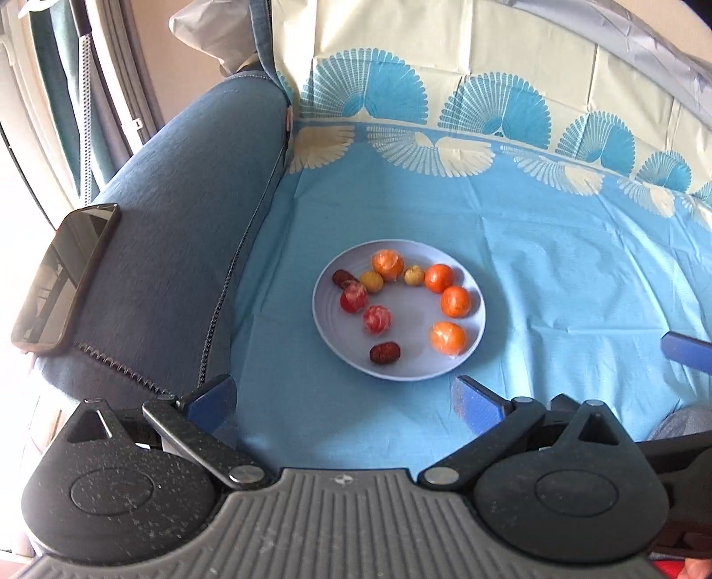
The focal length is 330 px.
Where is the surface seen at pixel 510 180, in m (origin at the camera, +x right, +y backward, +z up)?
(0.315, -0.552, 0.227)

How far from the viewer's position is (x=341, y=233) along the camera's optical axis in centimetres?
46.0

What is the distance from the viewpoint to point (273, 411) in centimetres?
30.2

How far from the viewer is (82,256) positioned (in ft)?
0.72

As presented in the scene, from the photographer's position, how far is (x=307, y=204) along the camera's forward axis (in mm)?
499

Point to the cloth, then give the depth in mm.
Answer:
(534, 267), 422 mm

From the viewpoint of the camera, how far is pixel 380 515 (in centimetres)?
4.9

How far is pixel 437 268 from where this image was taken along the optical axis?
1.254ft

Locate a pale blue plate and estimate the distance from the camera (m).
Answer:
(414,323), 0.367 m

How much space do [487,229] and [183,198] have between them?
0.42 m

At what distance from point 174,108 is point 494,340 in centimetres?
102.7

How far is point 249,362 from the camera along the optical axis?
0.33 m

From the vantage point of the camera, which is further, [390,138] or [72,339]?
[390,138]

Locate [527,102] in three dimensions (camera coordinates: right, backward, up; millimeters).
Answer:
(389, -542, 421)

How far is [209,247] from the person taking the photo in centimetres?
33.0

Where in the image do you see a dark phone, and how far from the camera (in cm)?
[62,276], 20.5 cm

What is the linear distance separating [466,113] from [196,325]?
638 mm

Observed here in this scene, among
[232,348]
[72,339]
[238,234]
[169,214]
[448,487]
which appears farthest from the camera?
[238,234]

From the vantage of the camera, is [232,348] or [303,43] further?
[303,43]

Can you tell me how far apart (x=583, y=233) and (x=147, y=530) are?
0.64m
